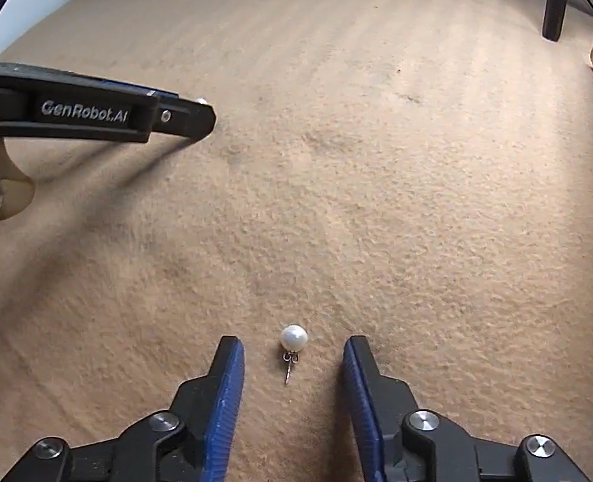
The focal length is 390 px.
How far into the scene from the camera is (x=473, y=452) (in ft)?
0.21

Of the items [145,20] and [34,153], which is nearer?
[34,153]

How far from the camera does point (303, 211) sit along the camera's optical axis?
15.9 cm

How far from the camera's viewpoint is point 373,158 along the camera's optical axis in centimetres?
17.0

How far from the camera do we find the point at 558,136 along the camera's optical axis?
166 mm

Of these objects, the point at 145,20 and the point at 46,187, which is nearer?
the point at 46,187

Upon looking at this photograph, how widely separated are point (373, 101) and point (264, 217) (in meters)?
0.09

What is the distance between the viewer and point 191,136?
0.19 m

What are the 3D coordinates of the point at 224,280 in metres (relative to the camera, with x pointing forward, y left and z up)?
(0.146, 0.027, -0.015)

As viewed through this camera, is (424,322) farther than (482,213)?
No

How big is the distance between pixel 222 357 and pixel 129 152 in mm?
142

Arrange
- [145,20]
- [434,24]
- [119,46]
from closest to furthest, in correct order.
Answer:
1. [434,24]
2. [119,46]
3. [145,20]

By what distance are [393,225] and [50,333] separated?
0.15 metres

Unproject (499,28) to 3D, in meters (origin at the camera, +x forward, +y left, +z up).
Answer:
(0.235, -0.153, 0.160)

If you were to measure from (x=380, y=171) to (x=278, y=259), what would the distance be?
0.06 metres

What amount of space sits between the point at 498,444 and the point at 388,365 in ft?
0.17

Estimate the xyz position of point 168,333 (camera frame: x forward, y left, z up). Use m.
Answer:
(0.137, 0.047, -0.034)

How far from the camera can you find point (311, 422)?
11.4 cm

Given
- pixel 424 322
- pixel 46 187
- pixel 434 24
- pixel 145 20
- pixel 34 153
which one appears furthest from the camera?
pixel 145 20

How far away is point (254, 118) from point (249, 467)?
161 mm

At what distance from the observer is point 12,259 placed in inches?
6.70

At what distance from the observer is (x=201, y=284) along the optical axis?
5.77 inches

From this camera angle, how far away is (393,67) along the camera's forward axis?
210 mm
